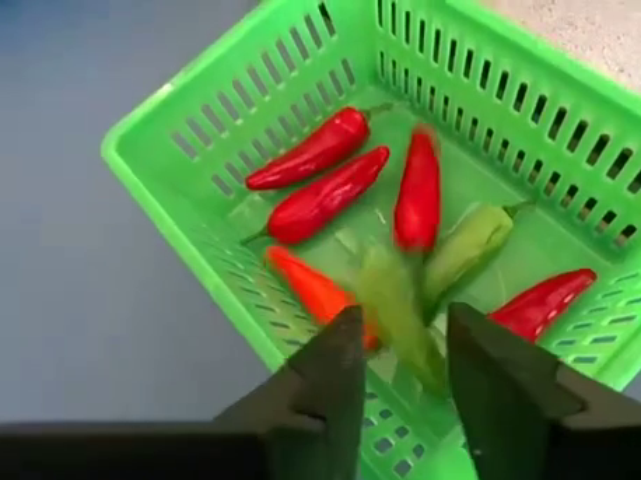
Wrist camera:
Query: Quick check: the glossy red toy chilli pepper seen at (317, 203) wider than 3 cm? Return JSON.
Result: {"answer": false}
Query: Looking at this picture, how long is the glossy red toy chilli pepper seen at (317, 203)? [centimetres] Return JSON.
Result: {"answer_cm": 5}
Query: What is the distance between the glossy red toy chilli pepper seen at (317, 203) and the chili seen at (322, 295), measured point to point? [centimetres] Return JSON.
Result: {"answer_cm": 4}
